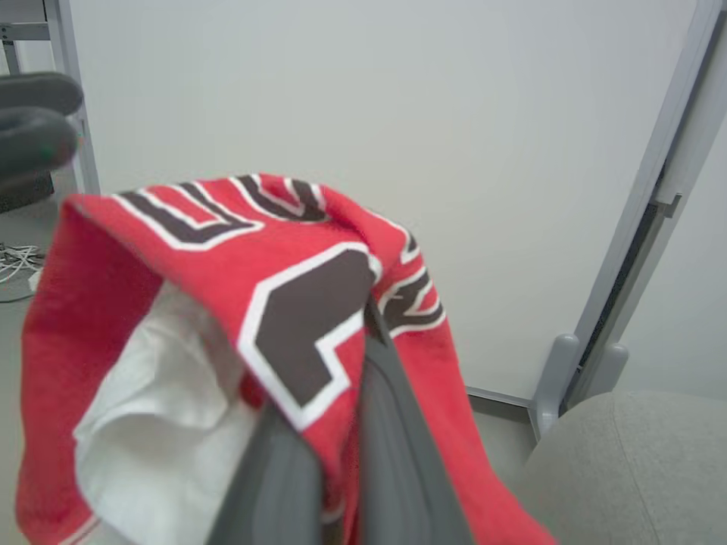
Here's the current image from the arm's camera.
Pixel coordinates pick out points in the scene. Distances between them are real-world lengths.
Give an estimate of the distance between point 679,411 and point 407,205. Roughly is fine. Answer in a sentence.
A straight line from point 679,411 to point 407,205 would be 17 inches long.
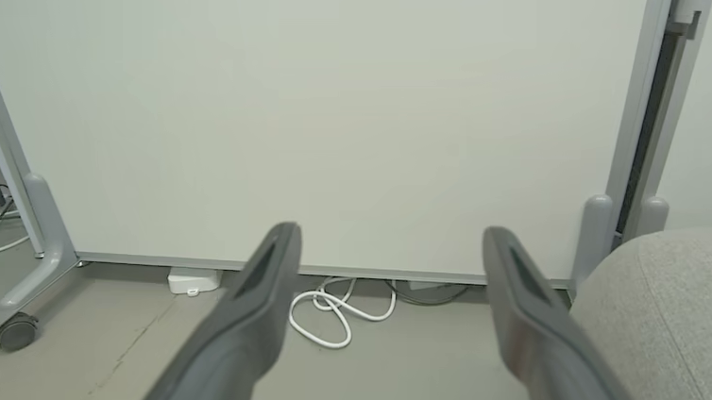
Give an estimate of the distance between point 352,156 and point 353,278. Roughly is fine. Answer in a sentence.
A straight line from point 352,156 to point 353,278 would be 12 inches long.
